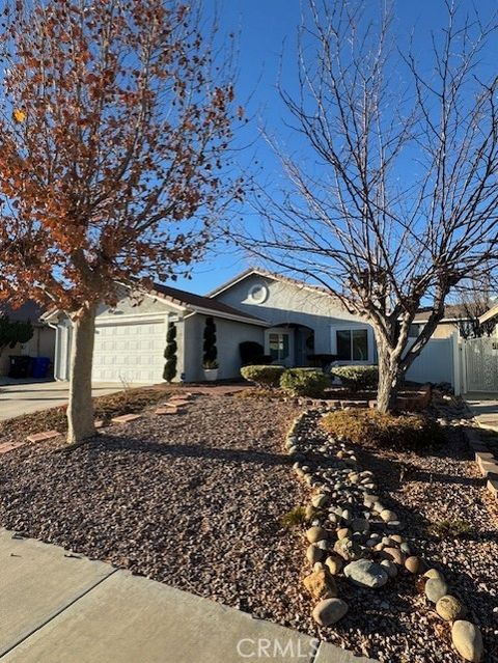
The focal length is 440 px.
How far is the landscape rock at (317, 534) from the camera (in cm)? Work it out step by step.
Opposite edges: (305, 534), (326, 534)
Physical size ≈ 16.3 cm
Size in the image = 326 − 305 = 21 px
Distance from the camera = focal length × physical size / size in the image = 440 × 16.3 / 21 = 341.5 cm
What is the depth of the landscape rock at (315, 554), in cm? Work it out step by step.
Opposite edges: (313, 544), (313, 565)
Physical size ≈ 15.4 cm
Size in the image = 565 − 544 = 21 px
Distance from the camera = focal length × physical size / size in the image = 440 × 15.4 / 21 = 322.7 cm
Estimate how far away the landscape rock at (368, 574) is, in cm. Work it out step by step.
Opposite edges: (344, 566), (388, 581)
Physical size ≈ 30.1 cm
Size in the image = √((388 − 344)² + (581 − 566)²) = 46 px
Distance from the camera = focal length × physical size / size in the image = 440 × 30.1 / 46 = 287.9 cm
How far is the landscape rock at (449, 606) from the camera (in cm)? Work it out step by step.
Opposite edges: (435, 609), (464, 609)
Physical size ≈ 16.9 cm
Size in the image = 464 − 435 = 29 px
Distance from the camera = focal length × physical size / size in the image = 440 × 16.9 / 29 = 256.4 cm
